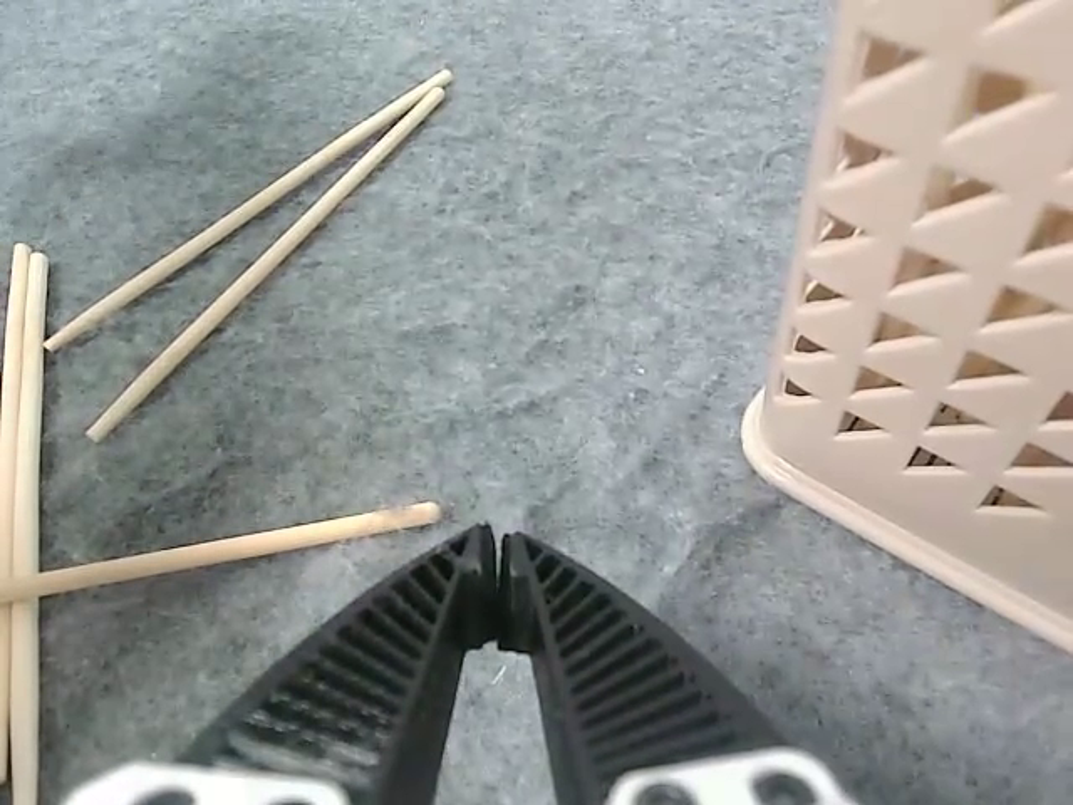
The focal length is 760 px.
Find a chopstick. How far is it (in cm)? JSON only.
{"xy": [27, 453], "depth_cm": 21.5}
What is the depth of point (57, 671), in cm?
18.5
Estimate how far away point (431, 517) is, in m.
0.20
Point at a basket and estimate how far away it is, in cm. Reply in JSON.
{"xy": [911, 415], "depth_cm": 15.1}
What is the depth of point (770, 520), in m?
0.18
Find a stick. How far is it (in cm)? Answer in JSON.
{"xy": [255, 205], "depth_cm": 27.1}
